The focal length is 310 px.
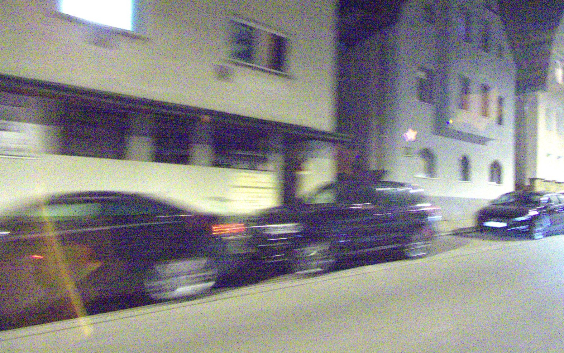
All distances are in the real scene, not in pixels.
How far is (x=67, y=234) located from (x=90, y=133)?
10.1m

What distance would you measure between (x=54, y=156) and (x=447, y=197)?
14437mm

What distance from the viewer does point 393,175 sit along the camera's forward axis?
1214 cm

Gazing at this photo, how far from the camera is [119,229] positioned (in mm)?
3857

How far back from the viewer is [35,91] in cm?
596

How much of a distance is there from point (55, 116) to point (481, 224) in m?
12.7

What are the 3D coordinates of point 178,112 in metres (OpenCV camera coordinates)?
(-2.44, -1.44, 7.29)

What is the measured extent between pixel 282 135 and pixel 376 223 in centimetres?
470

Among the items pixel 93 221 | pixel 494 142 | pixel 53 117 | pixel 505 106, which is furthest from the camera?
pixel 505 106

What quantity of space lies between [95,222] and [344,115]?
41.6 ft

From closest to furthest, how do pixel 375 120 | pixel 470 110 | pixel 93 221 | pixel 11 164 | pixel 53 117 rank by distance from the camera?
pixel 93 221, pixel 11 164, pixel 53 117, pixel 375 120, pixel 470 110

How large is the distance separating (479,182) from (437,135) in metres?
4.00

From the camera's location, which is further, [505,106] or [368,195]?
[505,106]

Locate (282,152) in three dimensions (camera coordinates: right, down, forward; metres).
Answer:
(0.02, -0.82, 11.13)

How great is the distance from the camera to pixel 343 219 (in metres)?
5.71

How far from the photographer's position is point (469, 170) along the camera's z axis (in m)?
14.8

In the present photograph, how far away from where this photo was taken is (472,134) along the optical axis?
1443 cm

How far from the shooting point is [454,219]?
13508 mm

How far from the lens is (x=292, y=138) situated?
1052 cm

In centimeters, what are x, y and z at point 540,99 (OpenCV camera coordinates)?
(1619, -461, 1912)

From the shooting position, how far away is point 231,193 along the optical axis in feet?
28.3

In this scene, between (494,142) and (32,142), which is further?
(494,142)

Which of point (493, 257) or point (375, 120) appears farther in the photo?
point (375, 120)
